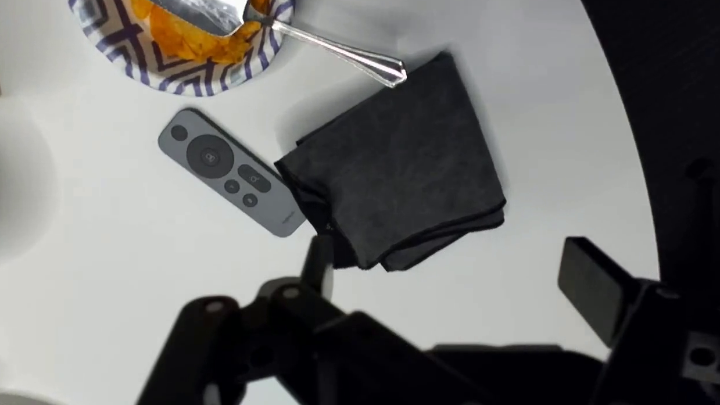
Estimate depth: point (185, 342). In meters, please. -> 0.095 meters
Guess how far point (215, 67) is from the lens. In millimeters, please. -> 332 millimeters
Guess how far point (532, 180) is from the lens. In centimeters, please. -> 39.7 centimeters
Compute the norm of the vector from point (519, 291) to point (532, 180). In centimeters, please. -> 12.8 centimeters
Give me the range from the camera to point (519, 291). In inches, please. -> 17.8 inches
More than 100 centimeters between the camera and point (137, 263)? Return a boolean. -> False
